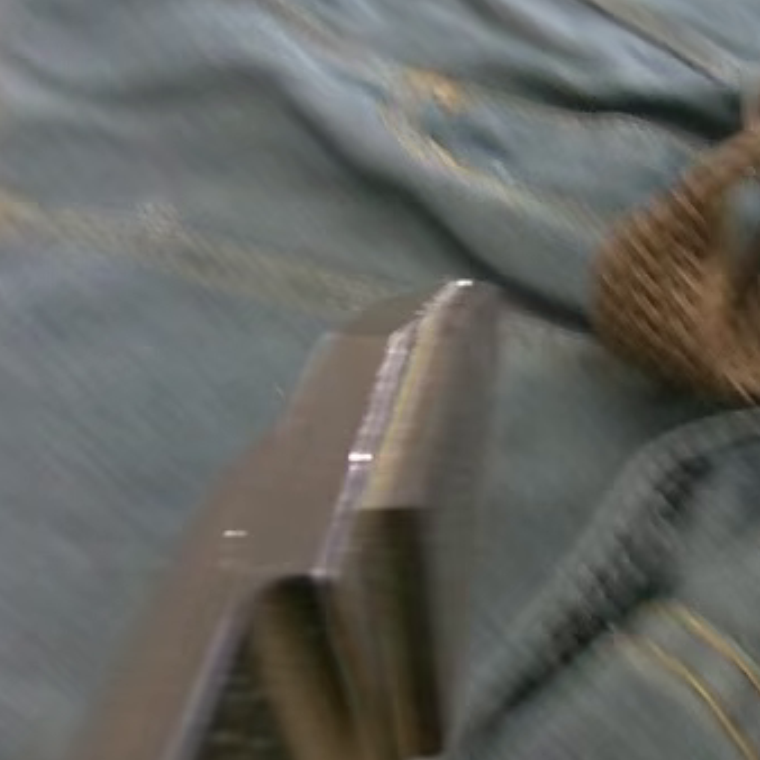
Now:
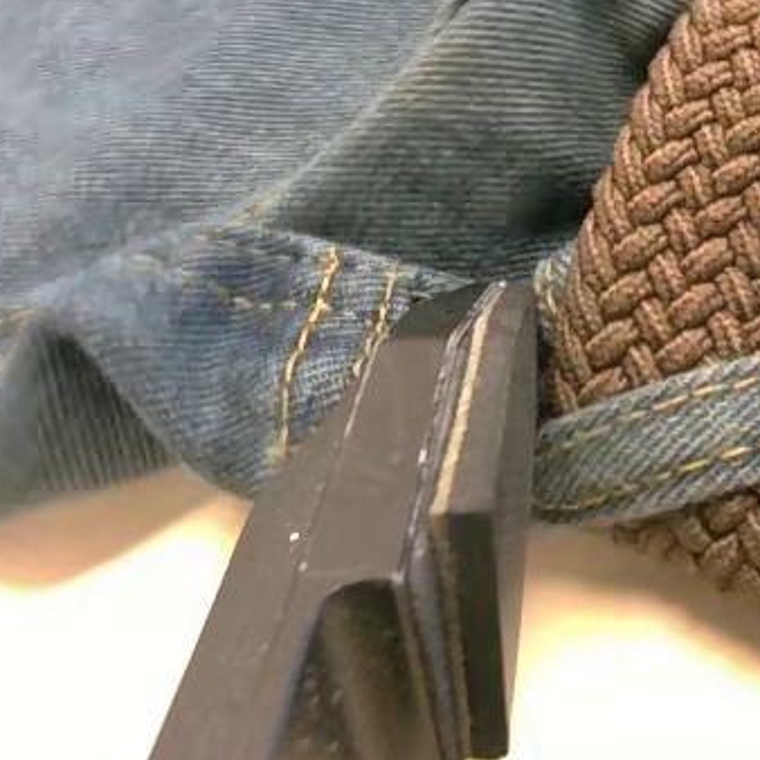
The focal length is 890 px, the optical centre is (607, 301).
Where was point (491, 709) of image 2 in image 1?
on the gripper
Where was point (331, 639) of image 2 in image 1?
on the gripper
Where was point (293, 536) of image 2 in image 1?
on the gripper
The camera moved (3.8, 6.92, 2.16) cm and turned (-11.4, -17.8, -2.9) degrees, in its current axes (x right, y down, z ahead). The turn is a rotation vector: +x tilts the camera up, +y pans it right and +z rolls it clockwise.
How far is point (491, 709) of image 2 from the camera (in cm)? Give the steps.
In image 1: it moves with the camera, so can't triangulate
Depth by eye: about 7.3 cm
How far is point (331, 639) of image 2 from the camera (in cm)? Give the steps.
In image 1: it moves with the camera, so can't triangulate
Depth by eye: about 5.8 cm
